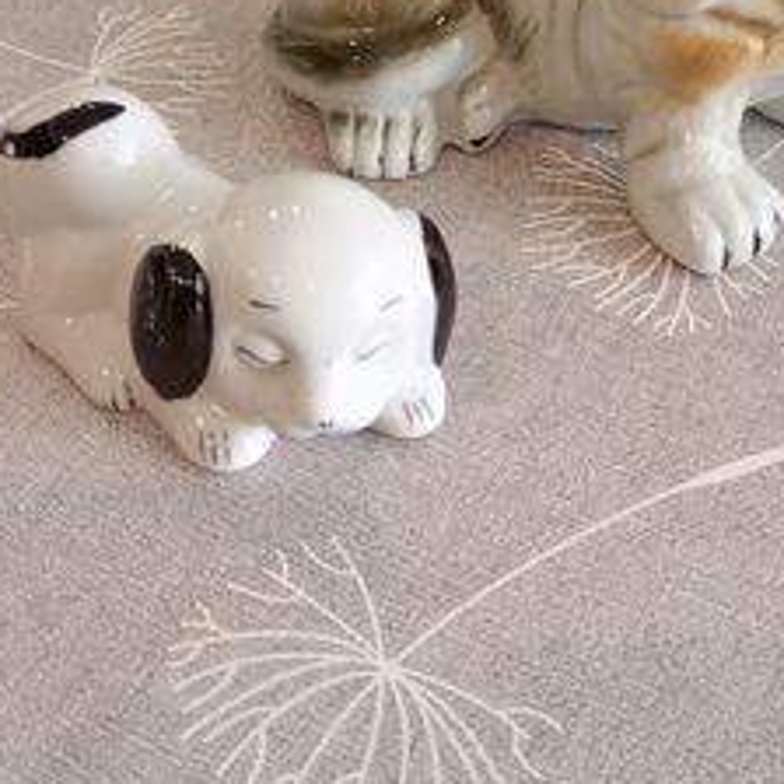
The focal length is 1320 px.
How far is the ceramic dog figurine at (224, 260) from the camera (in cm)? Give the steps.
Edges: (0, 215), (444, 389)
Physical size ≈ 9.2 cm
Size in the image = sqrt((444 - 0)^2 + (389 - 215)^2) = 477 px
Depth = focal length * physical size / size in the image = 1320 * 9.2 / 477 = 25.5 cm
